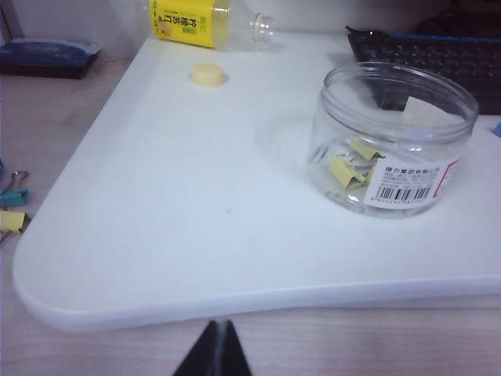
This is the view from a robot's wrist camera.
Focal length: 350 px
Input: Held up as a printed transparency and seen from its reverse side, which side of the bottle @ (x=213, y=23) would the jar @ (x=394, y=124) be on, left or right?
Output: left
Input: Suppose the yellow clip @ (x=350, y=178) is to be moved into the bottle @ (x=213, y=23)'s column of the photo. Is the needed shift toward the left?
Output: yes
Input: Which of the bottle @ (x=213, y=23) or the jar could the wrist camera touch with a longer straight move?
Output: the bottle
Input: If this photo were printed on thin paper, held up to a light and viewed from the back, on which side would the yellow clip be: right or left?
Output: left
Input: Which side of the photo is the jar not on, left or right?
Output: left
Input: Would a photo of the yellow clip taken from the same distance as one of the jar show it larger?
Output: no
